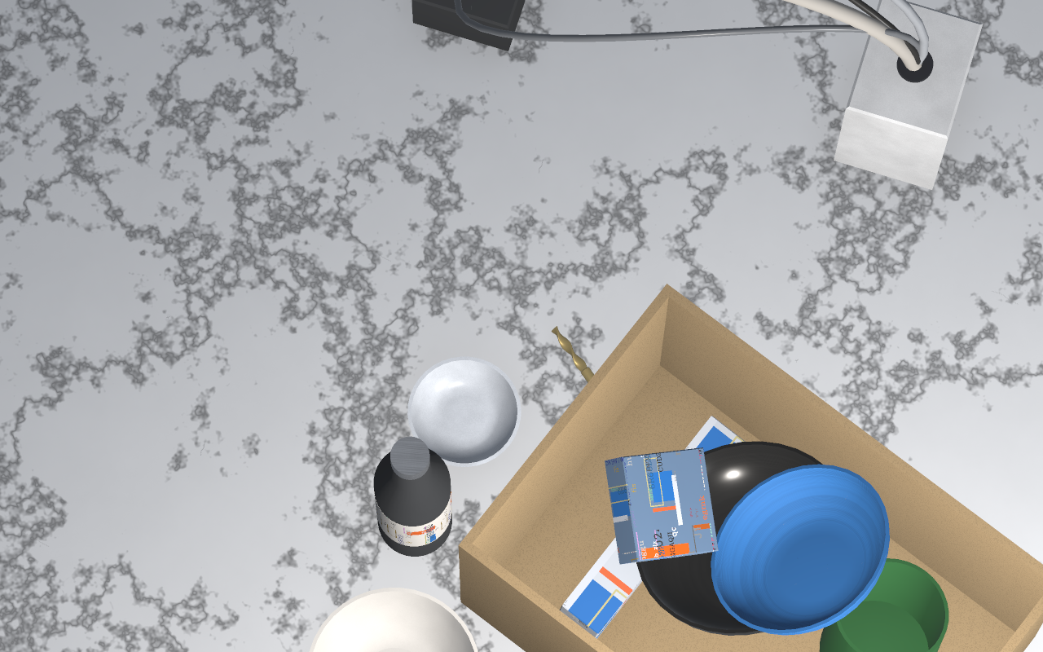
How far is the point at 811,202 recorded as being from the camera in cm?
399.7

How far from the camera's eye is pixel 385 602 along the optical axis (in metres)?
3.882

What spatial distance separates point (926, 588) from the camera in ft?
12.604

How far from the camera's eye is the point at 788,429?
12.629 feet

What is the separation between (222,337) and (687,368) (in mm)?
381

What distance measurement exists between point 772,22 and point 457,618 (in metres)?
0.573

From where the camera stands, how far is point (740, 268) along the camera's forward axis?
3.983 m

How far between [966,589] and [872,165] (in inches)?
14.14

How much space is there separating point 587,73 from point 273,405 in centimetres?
38.0

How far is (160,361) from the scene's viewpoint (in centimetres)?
396.1

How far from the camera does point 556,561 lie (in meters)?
3.918

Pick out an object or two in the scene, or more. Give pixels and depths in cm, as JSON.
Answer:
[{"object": "bottle", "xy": [413, 498], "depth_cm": 376.2}, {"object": "bowl", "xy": [464, 411], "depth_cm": 394.8}]

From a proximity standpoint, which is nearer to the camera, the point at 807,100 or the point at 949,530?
the point at 949,530

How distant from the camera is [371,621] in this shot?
3.892 meters

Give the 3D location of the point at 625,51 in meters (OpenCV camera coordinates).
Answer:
(0.086, -0.226, 4.029)

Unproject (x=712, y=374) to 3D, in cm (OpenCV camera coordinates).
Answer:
(15.1, 3.8, 386.4)
